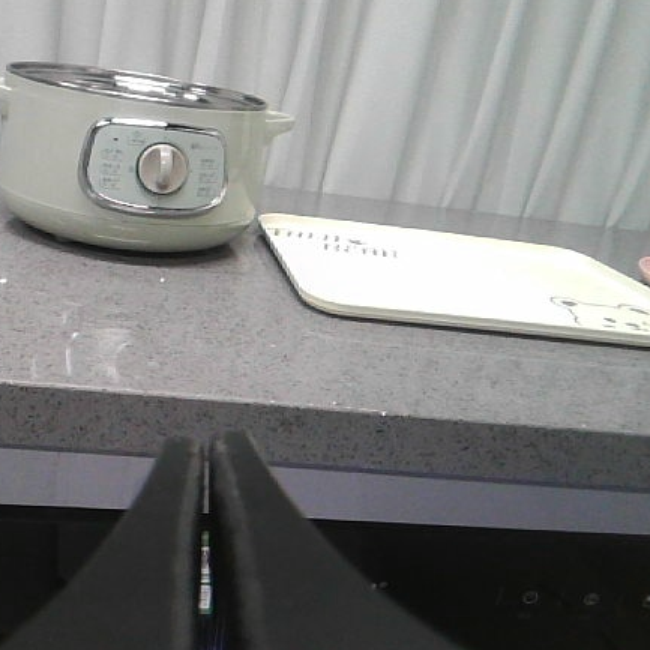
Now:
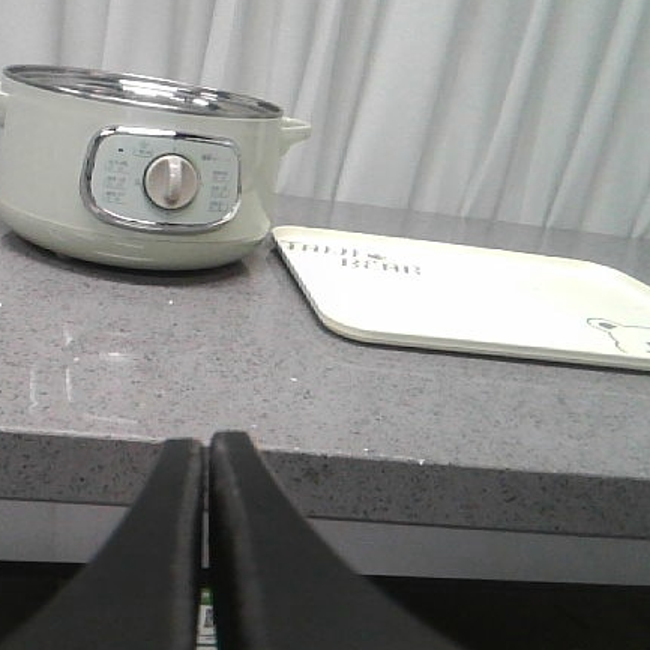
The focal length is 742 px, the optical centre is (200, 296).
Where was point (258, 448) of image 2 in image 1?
[238, 400]
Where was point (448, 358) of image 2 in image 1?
[416, 329]
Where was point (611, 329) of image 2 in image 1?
[572, 306]
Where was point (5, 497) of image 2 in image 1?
[13, 444]
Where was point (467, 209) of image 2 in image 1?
[448, 200]
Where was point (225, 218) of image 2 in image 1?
[213, 203]
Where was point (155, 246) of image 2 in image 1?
[148, 229]
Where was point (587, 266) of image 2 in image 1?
[556, 251]
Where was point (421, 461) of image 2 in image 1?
[383, 413]
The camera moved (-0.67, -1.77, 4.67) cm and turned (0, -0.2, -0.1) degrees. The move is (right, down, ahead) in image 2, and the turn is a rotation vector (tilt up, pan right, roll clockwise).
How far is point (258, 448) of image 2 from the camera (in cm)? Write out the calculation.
In image 1: (238, 400)
Lens distortion: small
Corrected for the turn = (238, 400) rotated by (0, 0.2, 0.1) degrees = (240, 400)
Shift in y = 400 - 448 = -48 px
Pixels from centre = 400 - 296 = 104 px
Depth = (focal length * move down - pixels from centre * move ahead) / shift = (742 * (-1.77) - 104 * 4.67) / (-48) = (-1313.34 - 485.68) / (-48) = -1799.02 / (-48) = 37.5 cm
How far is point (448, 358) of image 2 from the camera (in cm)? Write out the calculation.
In image 1: (416, 329)
Lens distortion: small
Corrected for the turn = (416, 329) rotated by (0, 0.2, 0.1) degrees = (419, 329)
Shift in x = 419 - 448 = -29 px
Pixels from centre = 419 - 200 = 219 px
Depth = (focal length * move right - pixels from centre * move ahead) / shift = (742 * (-0.67) - 219 * 4.67) / (-29) = (-497.14 - 1022.73) / (-29) = -1519.87 / (-29) = 52.4 cm
